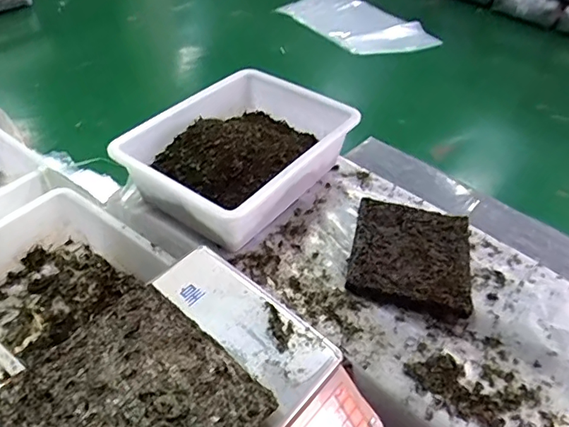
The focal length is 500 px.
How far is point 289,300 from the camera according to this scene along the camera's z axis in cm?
72.4

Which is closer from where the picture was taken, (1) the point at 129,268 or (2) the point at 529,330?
(2) the point at 529,330

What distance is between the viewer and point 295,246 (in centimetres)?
79.6

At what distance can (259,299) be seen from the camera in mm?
589

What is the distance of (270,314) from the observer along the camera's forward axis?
0.57 meters

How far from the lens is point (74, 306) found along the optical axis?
85.3cm

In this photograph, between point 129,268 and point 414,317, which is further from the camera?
point 129,268

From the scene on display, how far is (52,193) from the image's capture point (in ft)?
3.04

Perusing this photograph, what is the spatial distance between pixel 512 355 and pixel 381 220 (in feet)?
0.90

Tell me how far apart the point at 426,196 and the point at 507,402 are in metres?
1.03

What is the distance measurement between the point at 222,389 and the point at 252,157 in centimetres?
42.3

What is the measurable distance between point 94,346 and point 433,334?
0.45 meters

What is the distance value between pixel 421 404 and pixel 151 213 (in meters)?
0.52

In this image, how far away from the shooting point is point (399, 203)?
85.5 cm

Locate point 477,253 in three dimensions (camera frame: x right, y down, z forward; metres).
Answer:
(0.310, 0.064, 0.797)

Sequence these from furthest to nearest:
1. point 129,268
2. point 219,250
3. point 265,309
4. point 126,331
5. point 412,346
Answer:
point 129,268
point 219,250
point 412,346
point 265,309
point 126,331

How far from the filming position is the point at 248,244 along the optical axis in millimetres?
798

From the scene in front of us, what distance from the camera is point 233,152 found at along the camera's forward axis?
0.81m

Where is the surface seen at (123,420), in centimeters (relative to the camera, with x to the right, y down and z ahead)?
(-14.6, 18.8, 45.1)

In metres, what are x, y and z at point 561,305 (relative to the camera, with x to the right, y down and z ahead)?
(0.406, 0.134, 0.728)

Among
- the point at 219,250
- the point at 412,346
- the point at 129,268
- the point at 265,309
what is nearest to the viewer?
the point at 265,309

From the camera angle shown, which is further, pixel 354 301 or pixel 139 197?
pixel 139 197

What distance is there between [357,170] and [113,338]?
567 millimetres
